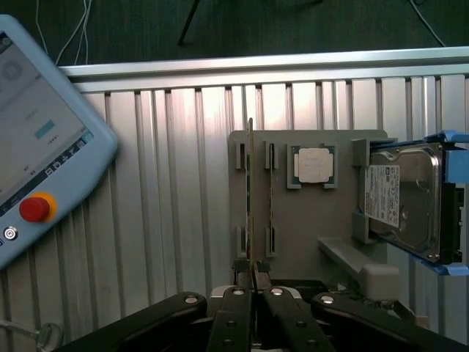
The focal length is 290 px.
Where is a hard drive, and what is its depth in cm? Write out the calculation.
Location: (412, 209)
Opposite edges: (411, 253), (416, 143)
Size in pixels = √((416 - 411)² + (253 - 143)²) = 110 px
True size ≈ 10.0 cm
Depth = focal length × true size / size in pixels = 290 × 10.0 / 110 = 26.4 cm
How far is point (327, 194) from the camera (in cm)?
37.4
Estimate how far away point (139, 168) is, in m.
0.38
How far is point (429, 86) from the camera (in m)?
0.38
